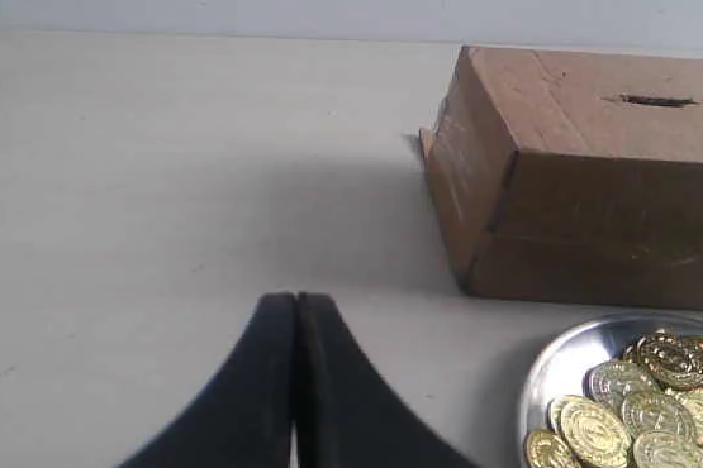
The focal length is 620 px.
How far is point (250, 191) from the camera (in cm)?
44.0
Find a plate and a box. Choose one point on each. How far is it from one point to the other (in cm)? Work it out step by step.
Plate: pixel (597, 340), depth ≈ 33.4 cm
Box: pixel (564, 156), depth ≈ 31.1 cm
Gap in the image plane ≈ 10.1 cm
Depth gap = 33.4 - 31.1 = 2.3 cm
Distance = √(gap in the image plane² + depth gap²) = √(10.1² + 2.3²) = 10.4 cm
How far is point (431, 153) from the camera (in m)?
0.459
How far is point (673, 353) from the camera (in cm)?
33.0
